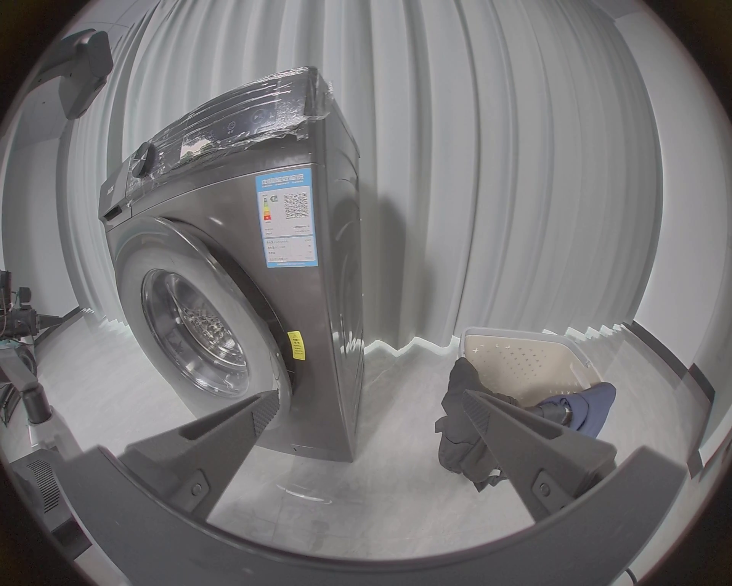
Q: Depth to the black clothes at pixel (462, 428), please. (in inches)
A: 12.2 inches
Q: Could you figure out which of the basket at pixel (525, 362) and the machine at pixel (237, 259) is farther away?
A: The basket
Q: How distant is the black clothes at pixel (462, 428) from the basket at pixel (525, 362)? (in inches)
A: 14.7 inches
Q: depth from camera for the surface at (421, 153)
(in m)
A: 0.624 metres
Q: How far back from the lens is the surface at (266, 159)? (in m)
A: 0.177 metres
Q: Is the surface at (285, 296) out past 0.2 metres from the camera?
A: Yes
